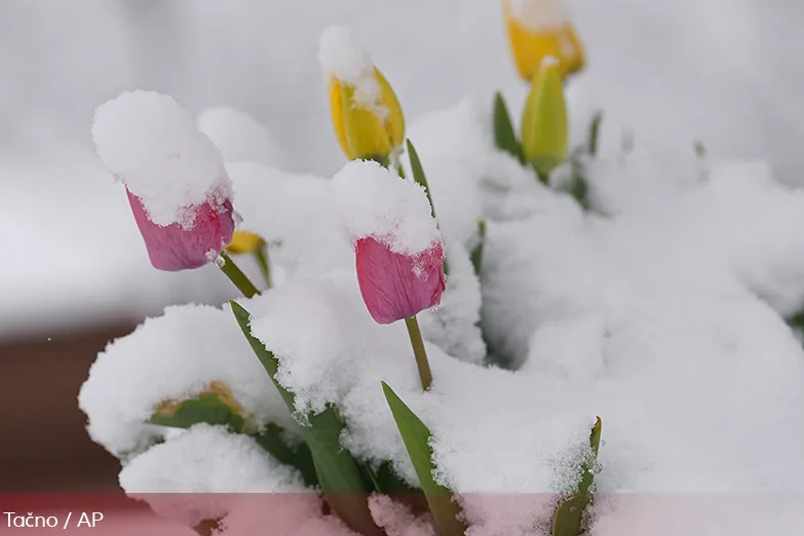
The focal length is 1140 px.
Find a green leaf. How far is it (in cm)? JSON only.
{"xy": [236, 423], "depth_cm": 53.0}
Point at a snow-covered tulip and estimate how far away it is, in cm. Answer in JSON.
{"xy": [392, 247], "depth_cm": 43.4}
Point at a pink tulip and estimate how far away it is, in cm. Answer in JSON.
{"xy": [186, 239], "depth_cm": 45.9}
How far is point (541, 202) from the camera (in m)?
0.664
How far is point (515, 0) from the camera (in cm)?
69.4
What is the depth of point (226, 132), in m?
0.609
